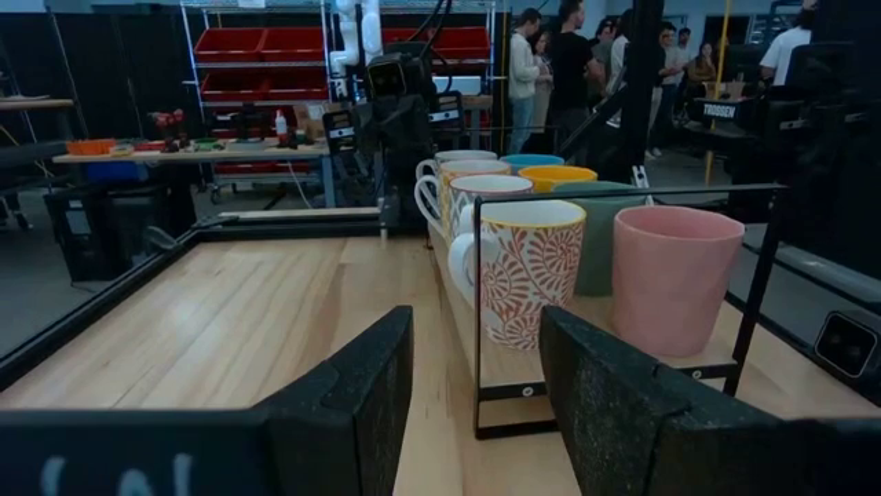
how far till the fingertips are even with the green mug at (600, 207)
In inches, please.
11.4 in
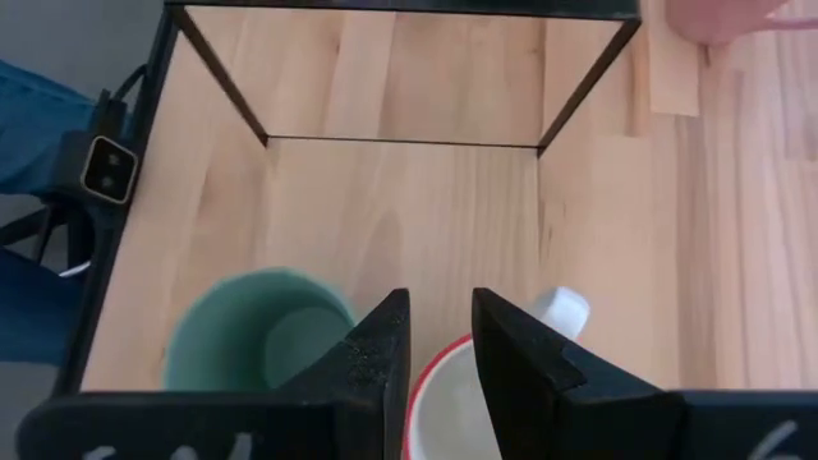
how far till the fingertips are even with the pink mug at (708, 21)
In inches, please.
11.5 in
